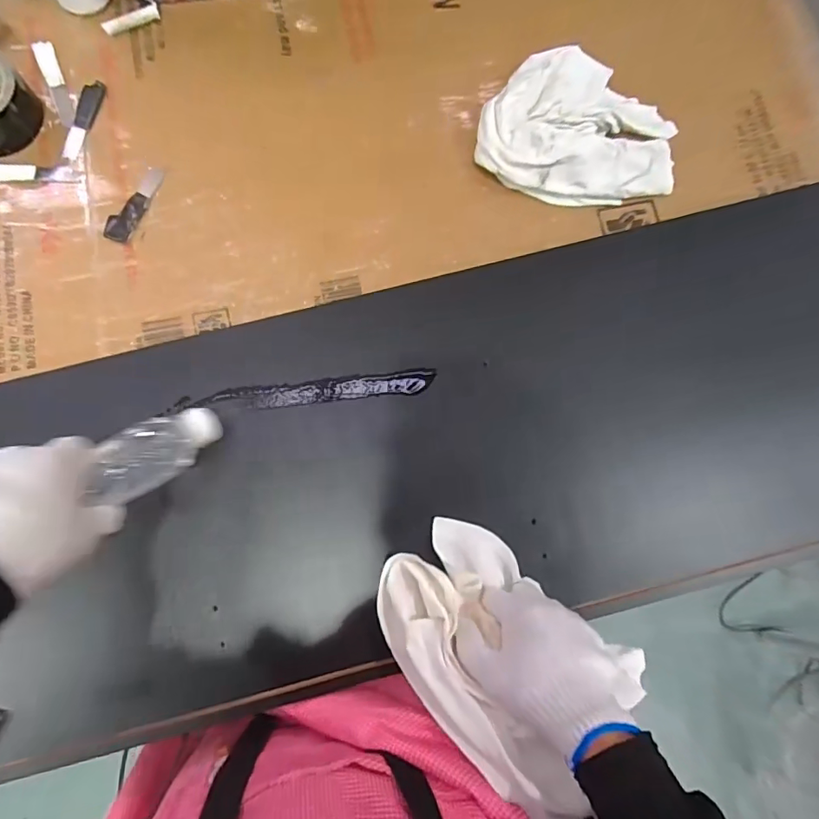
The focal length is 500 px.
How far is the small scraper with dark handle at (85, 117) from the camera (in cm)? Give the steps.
Opposite edges: (99, 81), (64, 159)
True size across the line of sight ≈ 9.6 cm
Apparent size = sqrt((99 - 64)^2 + (159 - 81)^2) = 85 px
Depth = focal length * true size / apparent size = 500 * 9.6 / 85 = 56.5 cm
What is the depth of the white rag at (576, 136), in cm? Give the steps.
Opposite edges: (477, 131), (678, 131)
True size across the line of sight ≈ 21.8 cm
Apparent size = 678 - 477 = 201 px
Depth = focal length * true size / apparent size = 500 * 21.8 / 201 = 54.2 cm
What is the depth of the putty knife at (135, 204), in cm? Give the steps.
Opposite edges: (160, 168), (111, 240)
True size across the line of sight ≈ 9.4 cm
Apparent size = sqrt((160 - 111)^2 + (240 - 168)^2) = 87 px
Depth = focal length * true size / apparent size = 500 * 9.4 / 87 = 54.0 cm
